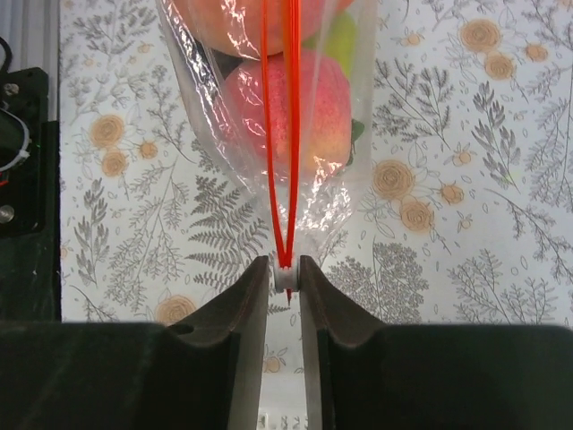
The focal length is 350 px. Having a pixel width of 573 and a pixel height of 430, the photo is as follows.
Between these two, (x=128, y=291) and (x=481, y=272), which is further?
(x=128, y=291)

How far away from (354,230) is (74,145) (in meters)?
0.312

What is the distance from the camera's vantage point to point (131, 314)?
328mm

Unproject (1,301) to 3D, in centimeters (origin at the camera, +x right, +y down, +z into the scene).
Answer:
(-28.4, 8.2, 34.6)

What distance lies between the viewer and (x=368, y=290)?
0.309 meters

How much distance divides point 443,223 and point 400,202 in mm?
42

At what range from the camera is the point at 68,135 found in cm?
38.4

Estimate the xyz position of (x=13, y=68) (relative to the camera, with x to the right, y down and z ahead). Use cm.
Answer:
(-32.9, -18.1, 42.0)

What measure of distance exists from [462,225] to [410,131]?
4.01 inches

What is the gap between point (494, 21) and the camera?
1.179ft

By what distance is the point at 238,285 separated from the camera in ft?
0.351

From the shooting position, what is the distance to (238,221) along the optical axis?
0.338m

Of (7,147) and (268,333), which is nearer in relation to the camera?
(268,333)

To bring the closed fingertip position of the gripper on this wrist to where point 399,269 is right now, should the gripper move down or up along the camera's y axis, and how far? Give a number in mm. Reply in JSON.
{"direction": "down", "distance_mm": 25}

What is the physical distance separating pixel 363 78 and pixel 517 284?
0.238 m

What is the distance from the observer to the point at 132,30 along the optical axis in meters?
0.410

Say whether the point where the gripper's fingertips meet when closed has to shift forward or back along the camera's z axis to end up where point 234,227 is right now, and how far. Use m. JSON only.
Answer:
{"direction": "forward", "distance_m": 0.188}

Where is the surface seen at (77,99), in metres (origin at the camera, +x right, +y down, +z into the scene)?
(-0.237, -0.135, 0.394)

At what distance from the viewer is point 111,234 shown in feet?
1.148

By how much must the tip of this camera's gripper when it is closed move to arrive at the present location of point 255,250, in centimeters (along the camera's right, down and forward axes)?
(-2.8, 1.0, 18.0)

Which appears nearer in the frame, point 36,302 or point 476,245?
point 476,245

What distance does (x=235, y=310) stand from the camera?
0.286 feet

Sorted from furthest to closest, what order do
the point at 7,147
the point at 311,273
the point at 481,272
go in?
the point at 7,147 > the point at 481,272 > the point at 311,273

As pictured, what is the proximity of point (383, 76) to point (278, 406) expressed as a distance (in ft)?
1.074

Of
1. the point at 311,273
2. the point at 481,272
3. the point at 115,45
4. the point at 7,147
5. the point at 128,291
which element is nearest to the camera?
the point at 311,273

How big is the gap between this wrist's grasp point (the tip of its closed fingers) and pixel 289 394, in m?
0.196
